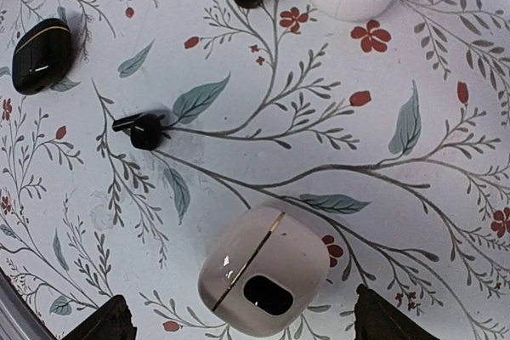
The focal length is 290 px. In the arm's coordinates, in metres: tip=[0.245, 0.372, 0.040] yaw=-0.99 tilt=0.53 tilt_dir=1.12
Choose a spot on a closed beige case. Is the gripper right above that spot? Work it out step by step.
Closed beige case: pixel (263, 271)
Going straight down, the gripper lands at: (248, 302)
Offset right in the picture ≈ 0.006 m
Offset up in the picture ≈ 0.013 m
Picture right, in the arm's axes = (cos(yaw), sin(yaw)) = (cos(-0.99), sin(-0.99)) = (0.549, -0.836)
Picture up, in the arm's axes = (-sin(yaw), cos(yaw)) = (0.836, 0.549)
Move = offset right * picture right + offset up * picture up = 0.006 * (0.549, -0.836) + 0.013 * (0.836, 0.549) = (0.014, 0.002) m
Goal = tip + move = (0.245, 0.372) + (0.014, 0.002) = (0.259, 0.374) m
Distance to move = sqrt(0.014^2 + 0.002^2) = 0.014 m
Lined up (within 0.02 m)? 0.014 < 0.02, so yes
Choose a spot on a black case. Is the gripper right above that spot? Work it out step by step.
Black case: pixel (41, 54)
Going straight down, the gripper lands at: (248, 302)
Offset right in the picture ≈ -0.127 m
Offset up in the picture ≈ 0.120 m
Picture right, in the arm's axes = (cos(yaw), sin(yaw)) = (cos(-0.99), sin(-0.99)) = (0.549, -0.836)
Picture up, in the arm's axes = (-sin(yaw), cos(yaw)) = (0.836, 0.549)
Move = offset right * picture right + offset up * picture up = -0.127 * (0.549, -0.836) + 0.120 * (0.836, 0.549) = (0.031, 0.172) m
Goal = tip + move = (0.245, 0.372) + (0.031, 0.172) = (0.276, 0.544) m
Distance to move = sqrt(0.031^2 + 0.172^2) = 0.175 m
Lined up (within 0.02 m)? 0.175 >= 0.02, so no
